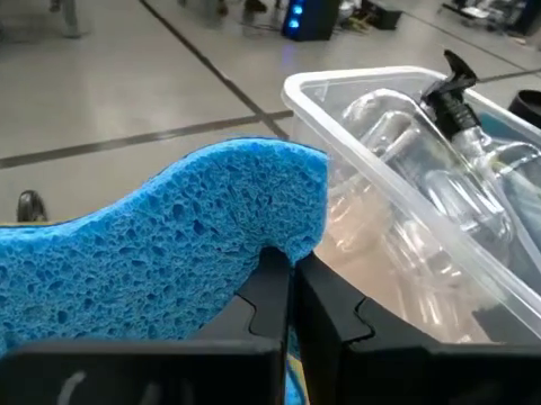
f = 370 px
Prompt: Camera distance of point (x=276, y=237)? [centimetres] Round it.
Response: 10

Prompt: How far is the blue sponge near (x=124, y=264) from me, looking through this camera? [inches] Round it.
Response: 4

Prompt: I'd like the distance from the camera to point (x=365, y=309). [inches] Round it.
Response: 3

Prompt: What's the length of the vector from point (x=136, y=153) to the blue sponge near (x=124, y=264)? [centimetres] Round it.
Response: 170

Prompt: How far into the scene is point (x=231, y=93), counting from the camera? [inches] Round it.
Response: 90

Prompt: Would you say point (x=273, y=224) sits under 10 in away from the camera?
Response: yes

